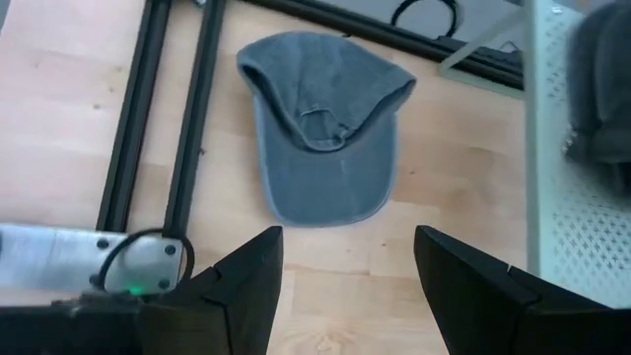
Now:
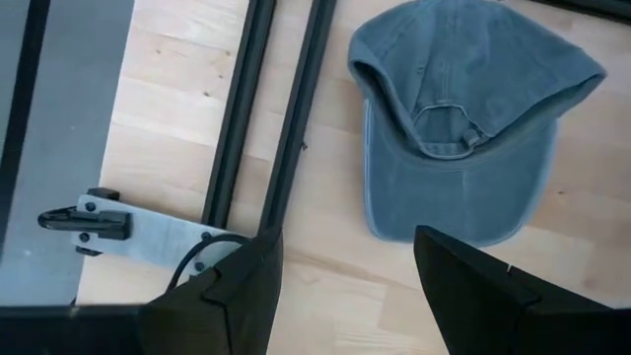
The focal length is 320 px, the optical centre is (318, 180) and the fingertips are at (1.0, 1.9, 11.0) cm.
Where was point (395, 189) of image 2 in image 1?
[291, 179]
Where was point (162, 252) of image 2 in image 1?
[44, 271]
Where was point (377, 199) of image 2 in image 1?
[276, 190]
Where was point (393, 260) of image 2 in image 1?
[297, 246]
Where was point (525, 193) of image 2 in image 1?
[385, 173]
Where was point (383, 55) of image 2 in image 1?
[266, 70]
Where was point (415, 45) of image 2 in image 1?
[288, 66]
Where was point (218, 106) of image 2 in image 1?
[109, 117]
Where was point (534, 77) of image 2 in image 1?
[376, 85]
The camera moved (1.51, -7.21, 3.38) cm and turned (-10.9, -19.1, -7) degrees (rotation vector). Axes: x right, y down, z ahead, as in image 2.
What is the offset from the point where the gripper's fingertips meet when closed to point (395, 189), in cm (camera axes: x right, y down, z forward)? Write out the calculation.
Same point in image 1: (291, 179)
Lens distortion: small
With the camera's turn undone = (291, 179) rotated by (10.9, 19.1, 7) degrees = (404, 119)
Disparity in y = 119 − 189 = -70 px
Pixels from centre = 119 − 180 = -61 px
Depth = (focal length × move down − pixels from centre × move ahead) ÷ disparity = (320 × (-7.21) − (-61) × 3.38) ÷ (-70) = (-2307.2 − (-206.18)) ÷ (-70) = -2101.02 ÷ (-70) = 30.0 cm
Right of the camera = (x − centre x) × depth ÷ focal length = (395 − 318) × 30.0 ÷ 320 = 7.2 cm
Down from the camera = (y − centre y) × depth ÷ focal length = (189 − 180) × 30.0 ÷ 320 = 0.8 cm
From the fingertips = (right, down, depth) − fingertips = (7.2, 0.8, 30.0) − (1.0, 1.9, 11.0) = (6.2, -1.1, 19.0) cm
Is that point where the fingertips would close? no
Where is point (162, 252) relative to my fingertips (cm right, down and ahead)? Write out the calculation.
Same point in image 1: (44, 271)
Lens distortion: small
With the camera's turn undone = (44, 271) rotated by (10.9, 19.1, 7) degrees = (192, 176)
Disparity in y = 176 − 252 = -76 px
Pixels from centre = 176 − 180 = -4 px
Depth = (focal length × move down − pixels from centre × move ahead) ÷ disparity = (320 × (-7.21) − (-4) × 3.38) ÷ (-76) = (-2307.2 − (-13.52)) ÷ (-76) = -2293.68 ÷ (-76) = 30.2 cm
Right of the camera ≈ -14.9 cm
Down from the camera ≈ 6.9 cm
From the fingertips = (right, down, depth) − fingertips = (-14.9, 6.9, 30.2) − (1.0, 1.9, 11.0) = (-15.9, 5.0, 19.2) cm
Is that point where the fingertips would close? no
